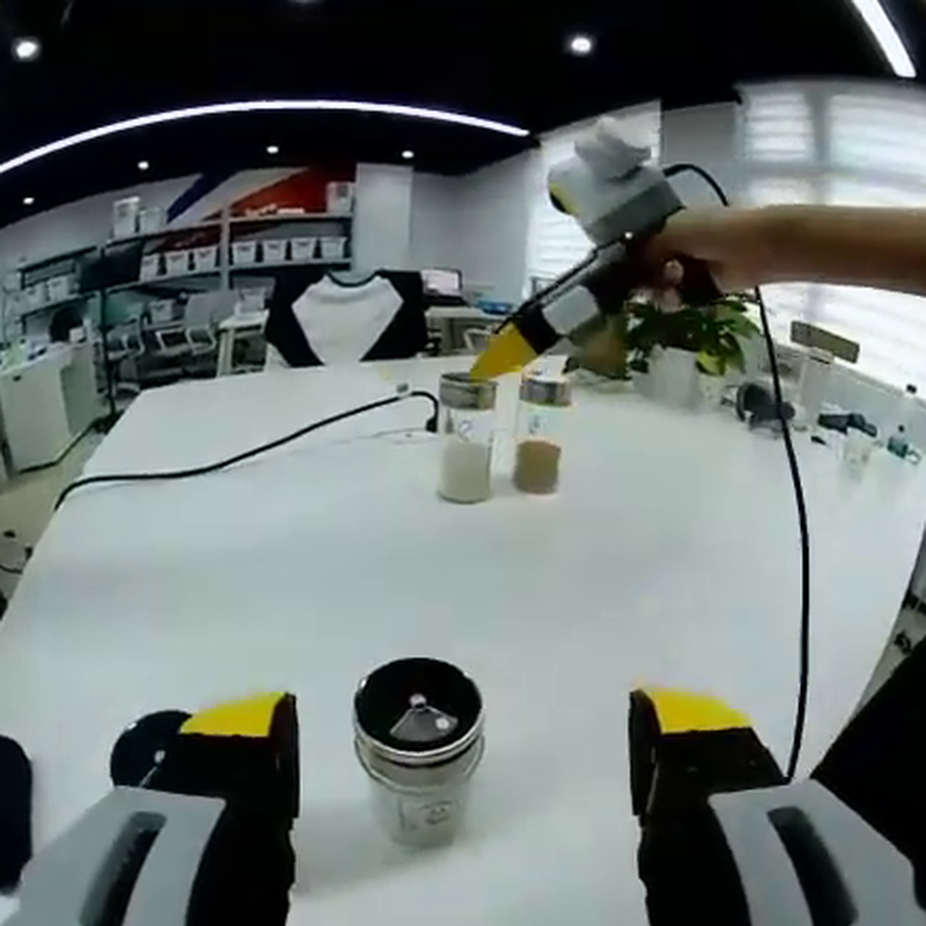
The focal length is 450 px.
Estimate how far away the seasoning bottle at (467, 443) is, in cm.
44.3
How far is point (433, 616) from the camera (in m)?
0.301
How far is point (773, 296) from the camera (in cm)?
198.7
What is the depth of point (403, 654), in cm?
26.6
